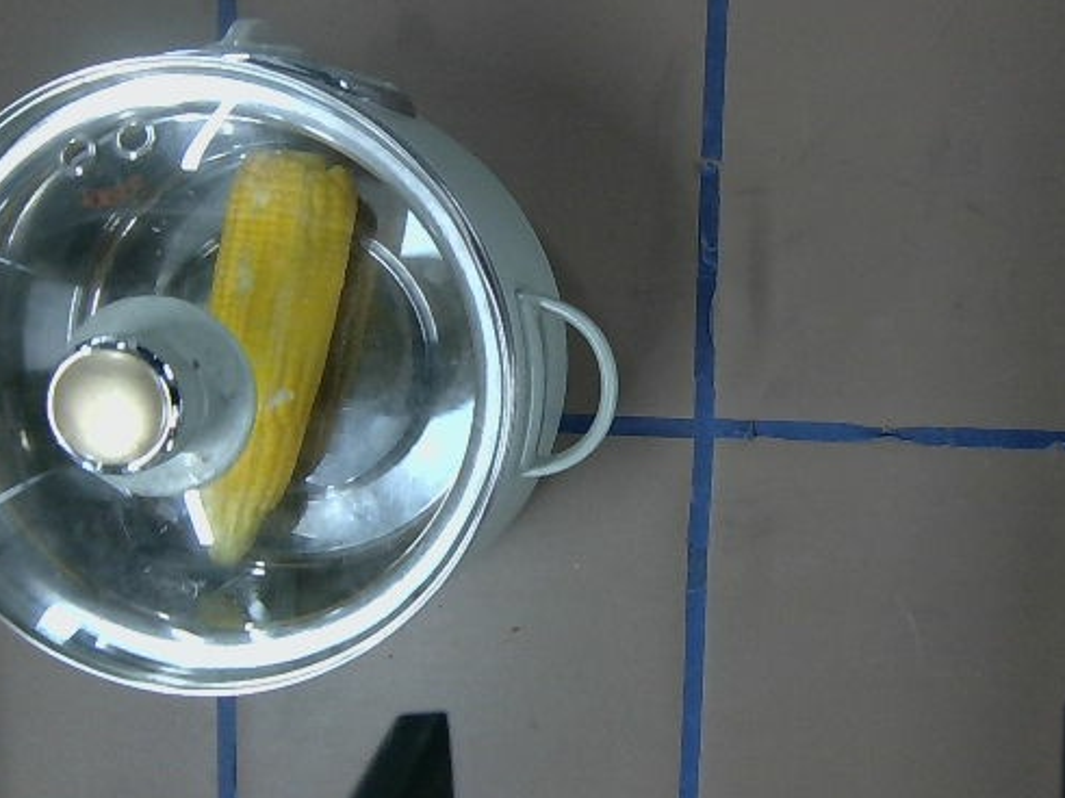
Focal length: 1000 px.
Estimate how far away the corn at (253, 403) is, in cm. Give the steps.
True size ~ 17.7 cm
Edges: (222, 563), (304, 152)
Apparent size = sqrt((304 - 222)**2 + (563 - 152)**2) = 419 px
Depth = focal length * true size / apparent size = 1000 * 17.7 / 419 = 42.2 cm
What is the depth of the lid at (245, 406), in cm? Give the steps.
True size ~ 24.4 cm
Edges: (245, 55), (245, 690)
Apparent size = 690 - 55 = 635 px
Depth = focal length * true size / apparent size = 1000 * 24.4 / 635 = 38.4 cm
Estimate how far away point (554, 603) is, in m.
0.516
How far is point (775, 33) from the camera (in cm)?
48.7
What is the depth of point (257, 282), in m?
0.410
